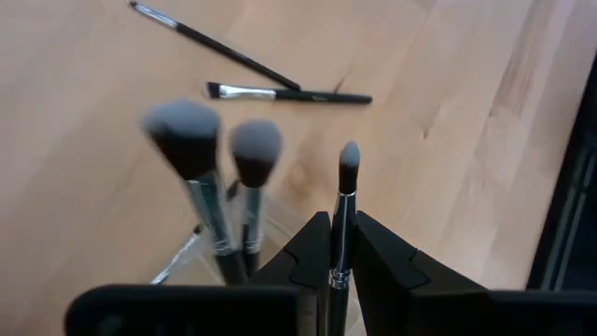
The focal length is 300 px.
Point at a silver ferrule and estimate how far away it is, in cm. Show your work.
Location: (203, 187)
Edges: (200, 219), (225, 211)
Span in pixels = √((225 − 200)² + (219 − 211)²) = 26 px
Actual span ≈ 1.0 cm
Distance = focal length × actual span / span in pixels = 300 × 1.0 / 26 = 11.5 cm
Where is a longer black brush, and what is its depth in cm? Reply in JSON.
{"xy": [200, 37], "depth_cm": 23.3}
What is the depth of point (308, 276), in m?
0.061
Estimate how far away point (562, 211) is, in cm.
28.6
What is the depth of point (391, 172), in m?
0.254
